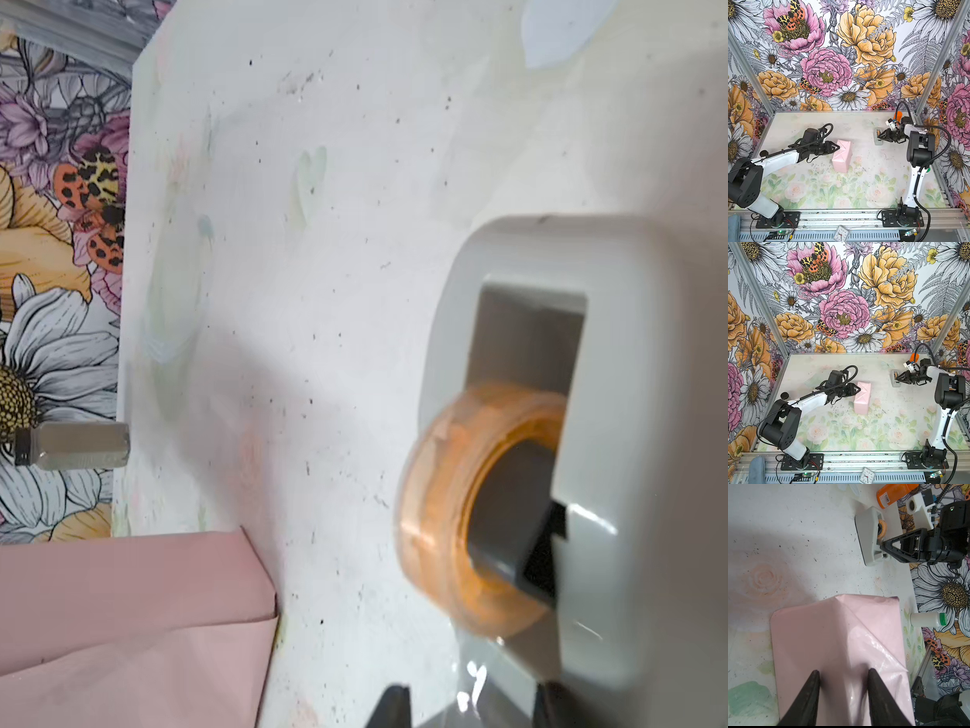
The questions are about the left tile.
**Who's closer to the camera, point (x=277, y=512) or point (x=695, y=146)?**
point (x=695, y=146)

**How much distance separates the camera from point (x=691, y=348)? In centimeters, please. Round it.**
about 6 cm

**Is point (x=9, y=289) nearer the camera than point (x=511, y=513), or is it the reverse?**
point (x=511, y=513)

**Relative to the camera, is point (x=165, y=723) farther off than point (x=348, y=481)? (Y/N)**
Y

